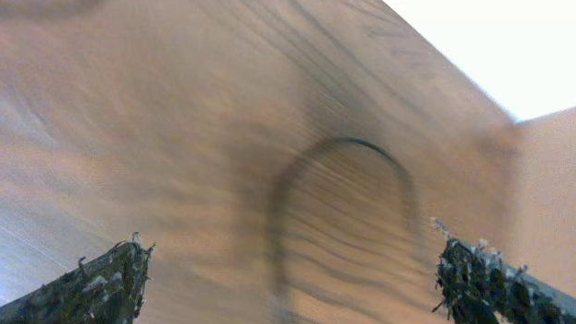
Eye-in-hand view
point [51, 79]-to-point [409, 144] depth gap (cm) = 12.6
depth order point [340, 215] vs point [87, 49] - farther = point [340, 215]
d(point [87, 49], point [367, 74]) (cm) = 25.3
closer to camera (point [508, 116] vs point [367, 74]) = point [367, 74]
